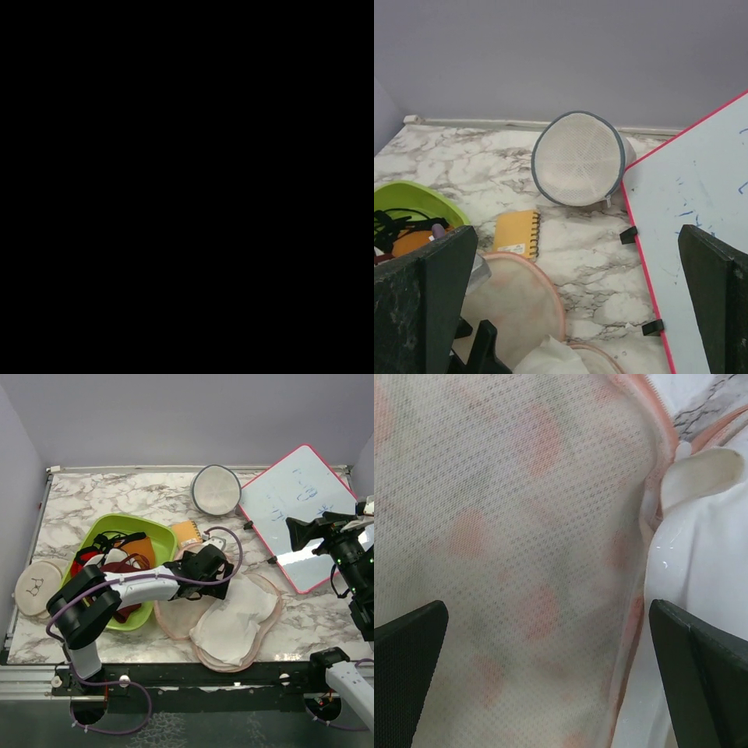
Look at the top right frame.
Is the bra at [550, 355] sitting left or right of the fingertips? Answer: left
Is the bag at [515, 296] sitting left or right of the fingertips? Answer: left
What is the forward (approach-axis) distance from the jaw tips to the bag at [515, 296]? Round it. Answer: 12 centimeters
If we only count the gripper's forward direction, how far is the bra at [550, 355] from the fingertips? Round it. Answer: 3 centimeters
